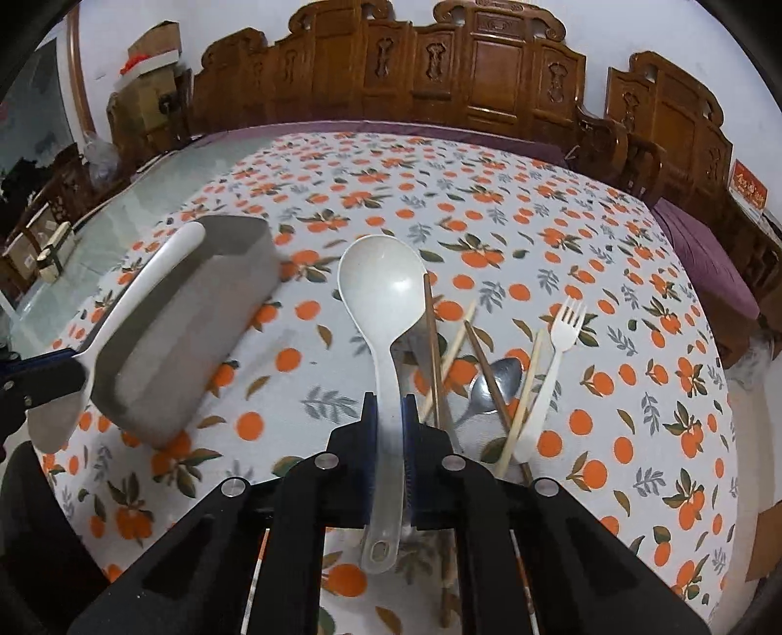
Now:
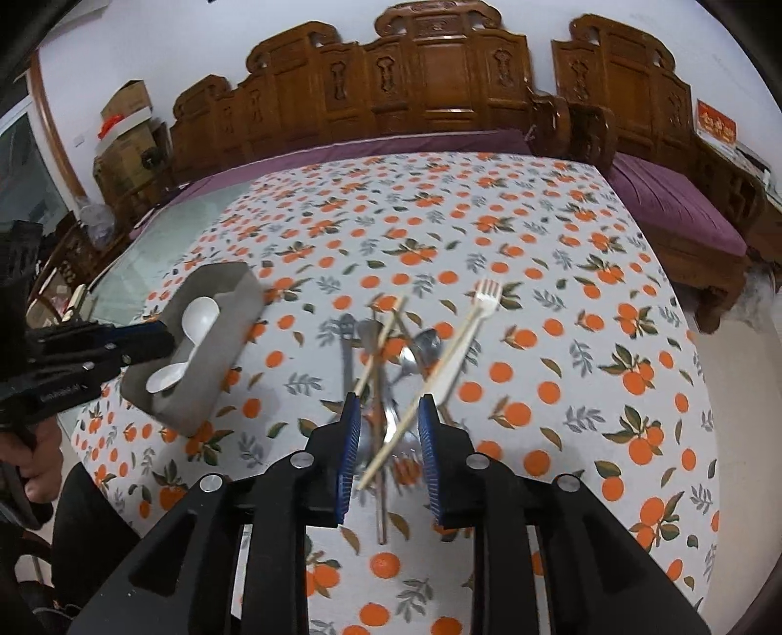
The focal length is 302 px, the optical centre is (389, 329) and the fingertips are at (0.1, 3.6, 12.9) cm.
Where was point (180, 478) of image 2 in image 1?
[142, 501]
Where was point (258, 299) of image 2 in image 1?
[272, 272]
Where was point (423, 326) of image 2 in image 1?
[496, 350]
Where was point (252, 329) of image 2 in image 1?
[259, 311]
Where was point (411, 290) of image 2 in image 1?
[478, 299]
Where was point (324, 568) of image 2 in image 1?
out of view
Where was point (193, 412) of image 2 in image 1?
[166, 412]
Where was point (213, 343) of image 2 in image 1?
[208, 320]
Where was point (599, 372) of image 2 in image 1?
[664, 430]
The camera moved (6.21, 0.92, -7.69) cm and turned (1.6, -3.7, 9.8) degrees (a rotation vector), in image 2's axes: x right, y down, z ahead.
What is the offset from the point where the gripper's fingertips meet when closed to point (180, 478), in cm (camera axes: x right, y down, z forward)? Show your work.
In image 1: (142, 501)
Lens distortion: too large to triangulate
Depth ≈ 21.9 cm
Right of the camera ≈ -20.8 cm
Down from the camera ≈ 14.8 cm
From the fingertips = (right, down, depth) − fingertips = (-20.8, 14.8, 21.9) − (0.1, 3.6, 12.9) = (-20.9, 11.2, 9.0) cm
Is that point where the fingertips would close? no
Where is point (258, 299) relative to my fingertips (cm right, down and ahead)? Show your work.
In image 1: (272, 272)
Lens distortion: too large to triangulate
Depth ≈ 33.2 cm
Right of the camera ≈ -15.5 cm
Down from the camera ≈ -3.6 cm
From the fingertips = (right, down, depth) − fingertips = (-15.5, -3.6, 33.2) − (0.1, 3.6, 12.9) = (-15.6, -7.2, 20.3) cm
Is that point where the fingertips would close? no
